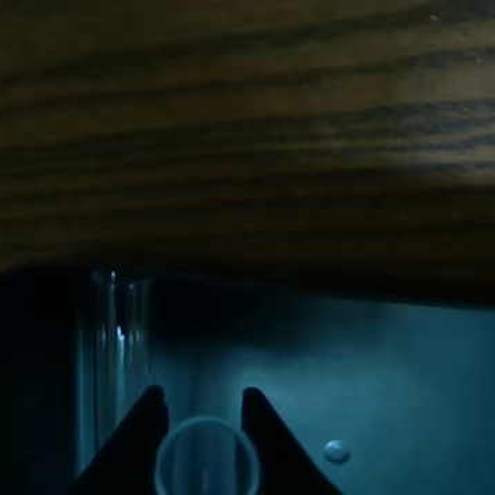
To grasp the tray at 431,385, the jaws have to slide right.
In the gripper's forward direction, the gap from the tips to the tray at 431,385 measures 2.9cm.
